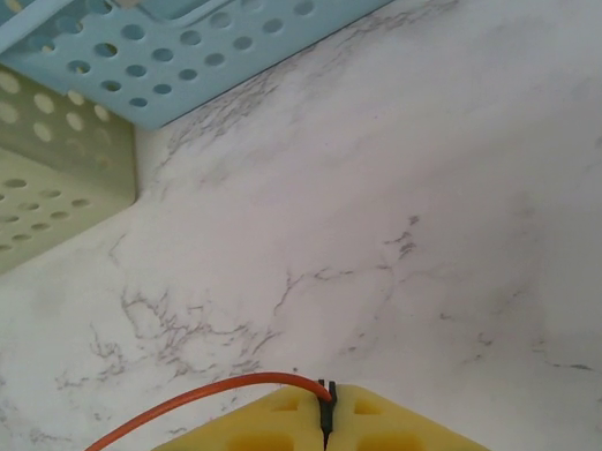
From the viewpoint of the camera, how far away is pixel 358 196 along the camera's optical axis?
17.6 centimetres

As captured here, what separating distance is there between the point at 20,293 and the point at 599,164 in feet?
0.948

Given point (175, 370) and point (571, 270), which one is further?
point (175, 370)

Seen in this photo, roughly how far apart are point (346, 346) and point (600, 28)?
13.9 cm

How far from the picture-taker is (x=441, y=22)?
0.585ft

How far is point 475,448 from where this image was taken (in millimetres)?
64

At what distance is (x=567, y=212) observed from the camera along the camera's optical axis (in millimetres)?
138

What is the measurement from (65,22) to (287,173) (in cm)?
9.6

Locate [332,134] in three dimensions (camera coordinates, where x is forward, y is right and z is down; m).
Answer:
(0.189, 0.013, -0.038)

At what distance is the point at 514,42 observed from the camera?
161 mm

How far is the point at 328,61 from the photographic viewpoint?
0.659ft

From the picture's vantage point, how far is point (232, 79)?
212 mm

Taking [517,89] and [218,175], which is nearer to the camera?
[517,89]

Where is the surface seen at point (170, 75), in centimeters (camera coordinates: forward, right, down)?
(20.0, -5.6, -6.5)

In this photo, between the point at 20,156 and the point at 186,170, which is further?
the point at 186,170

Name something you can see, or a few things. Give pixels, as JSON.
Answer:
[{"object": "red strand", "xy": [186, 397]}]

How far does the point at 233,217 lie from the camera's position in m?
0.203

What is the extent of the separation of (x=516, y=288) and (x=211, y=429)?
4.20 inches
